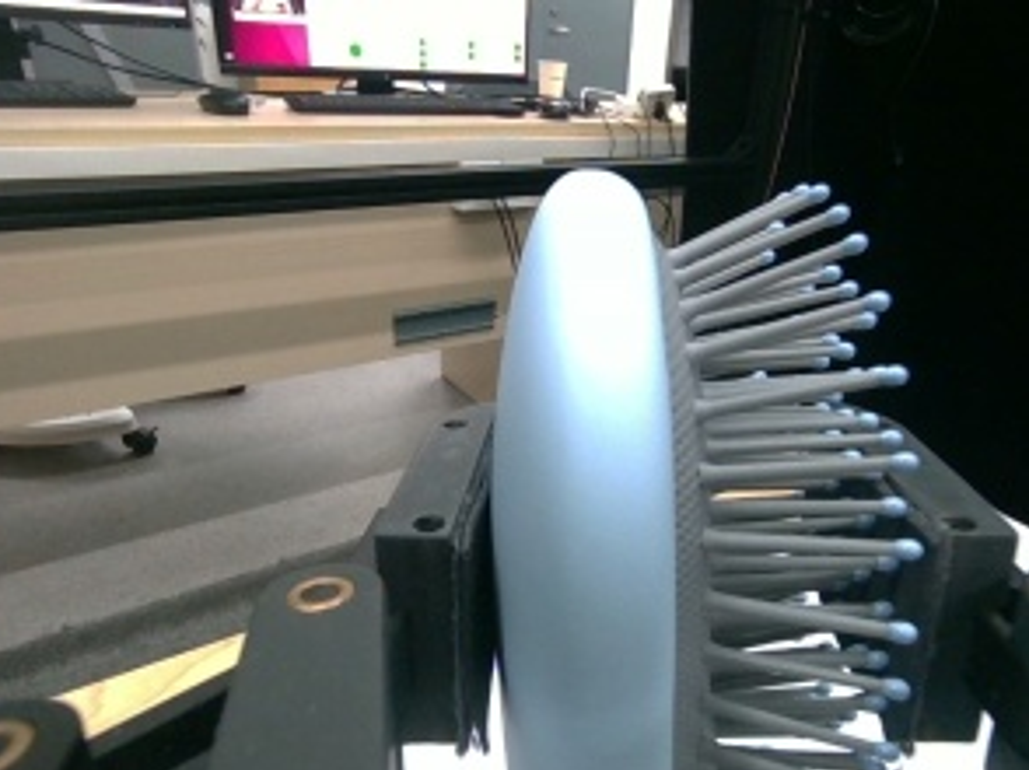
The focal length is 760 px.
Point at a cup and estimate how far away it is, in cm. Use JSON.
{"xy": [558, 78], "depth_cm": 183.1}
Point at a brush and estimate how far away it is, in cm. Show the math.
Location: (726, 561)
Edge pixels: (495, 505), (908, 505)
Size in pixels = 908 - 495 = 413 px
Real size ≈ 4.6 cm
Distance = focal length · real size / size in pixels = 760 · 4.6 / 413 = 8.5 cm
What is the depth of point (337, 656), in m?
0.063
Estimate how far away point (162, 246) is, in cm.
112.6
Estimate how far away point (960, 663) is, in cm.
8.3
